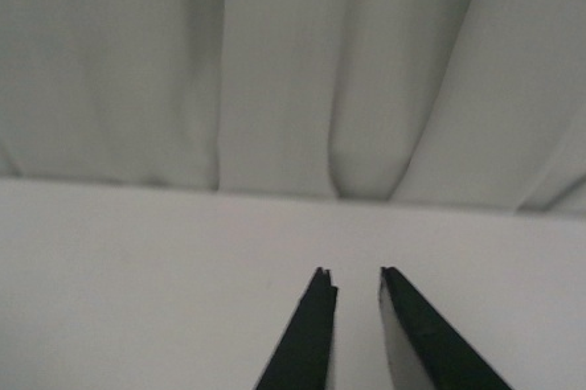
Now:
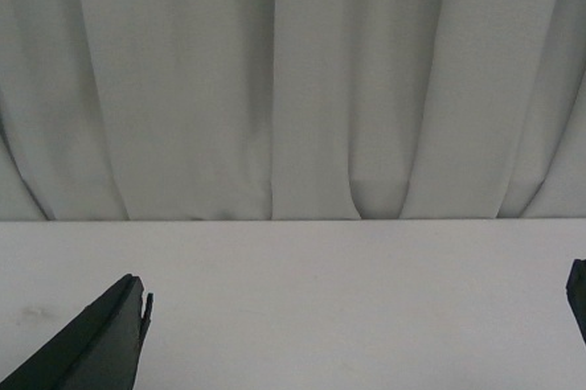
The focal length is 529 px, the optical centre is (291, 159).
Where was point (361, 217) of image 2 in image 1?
[339, 195]
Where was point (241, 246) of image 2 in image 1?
[170, 228]
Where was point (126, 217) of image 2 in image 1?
[16, 172]
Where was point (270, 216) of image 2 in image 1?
[216, 184]
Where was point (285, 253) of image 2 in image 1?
[230, 243]
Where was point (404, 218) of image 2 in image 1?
[395, 201]
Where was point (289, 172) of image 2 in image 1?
[243, 132]
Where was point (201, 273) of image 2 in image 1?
[108, 265]
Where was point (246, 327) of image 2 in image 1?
[161, 358]
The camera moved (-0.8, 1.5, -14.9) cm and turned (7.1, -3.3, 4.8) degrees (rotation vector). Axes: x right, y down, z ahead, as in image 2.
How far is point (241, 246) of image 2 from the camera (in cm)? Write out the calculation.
Same point in image 1: (170, 228)
Lens distortion: small
With the camera's turn undone = (170, 228) rotated by (-7.1, 3.3, -4.8) degrees = (208, 304)
Parallax in y = 304 − 246 = 58 px
Pixels from centre = 304 − 159 = 145 px
Depth = (focal length × move down − pixels from centre × move ahead) ÷ parallax = (529 × 1.5 − 145 × (-14.9)) ÷ 58 = (793.5 − (-2160.5)) ÷ 58 = 2954 ÷ 58 = 50.9 cm
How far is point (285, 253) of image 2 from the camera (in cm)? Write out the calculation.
Same point in image 1: (230, 243)
Lens distortion: small
With the camera's turn undone = (230, 243) rotated by (-7.1, 3.3, -4.8) degrees = (270, 315)
Parallax in y = 315 − 253 = 62 px
Pixels from centre = 315 − 159 = 156 px
Depth = (focal length × move down − pixels from centre × move ahead) ÷ parallax = (529 × 1.5 − 156 × (-14.9)) ÷ 62 = (793.5 − (-2324.4)) ÷ 62 = 3117.9 ÷ 62 = 50.3 cm
